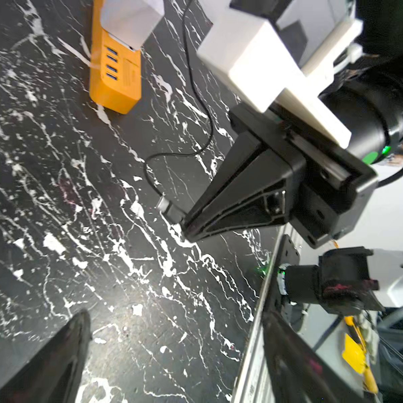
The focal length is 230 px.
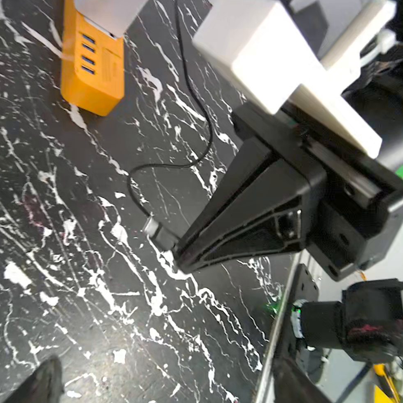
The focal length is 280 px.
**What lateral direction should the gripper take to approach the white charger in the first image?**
left

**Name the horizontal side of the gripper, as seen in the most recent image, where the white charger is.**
left

